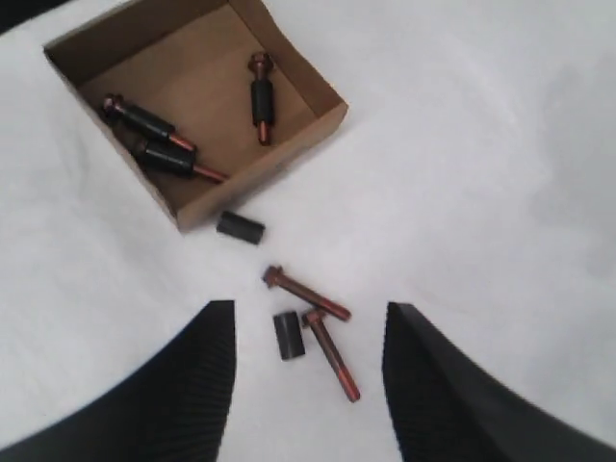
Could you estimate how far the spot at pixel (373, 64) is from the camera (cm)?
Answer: 41.0 centimetres
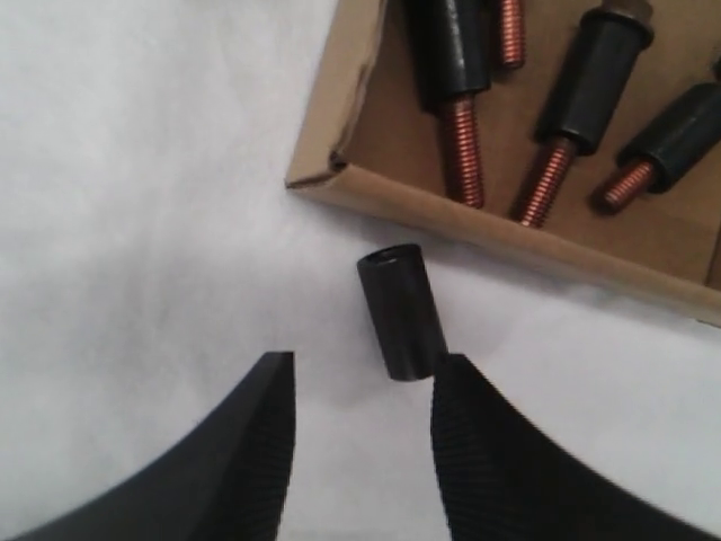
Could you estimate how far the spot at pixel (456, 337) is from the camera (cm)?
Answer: 16.8 centimetres
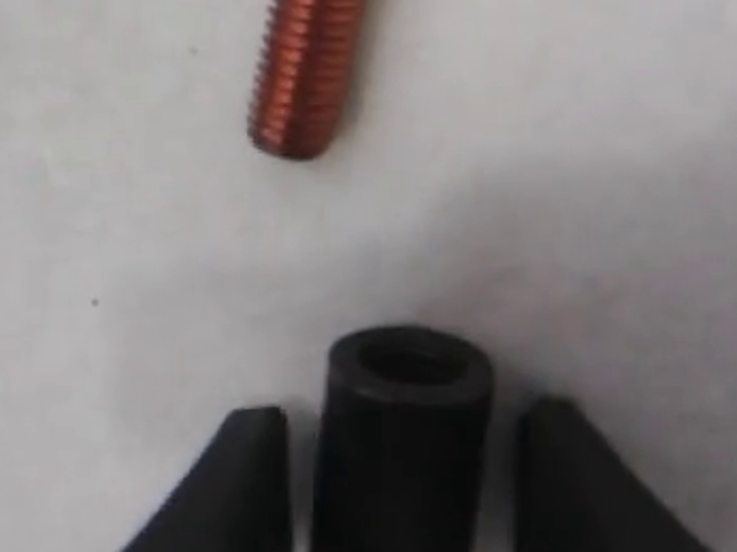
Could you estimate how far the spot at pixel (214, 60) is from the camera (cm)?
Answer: 11.2 centimetres
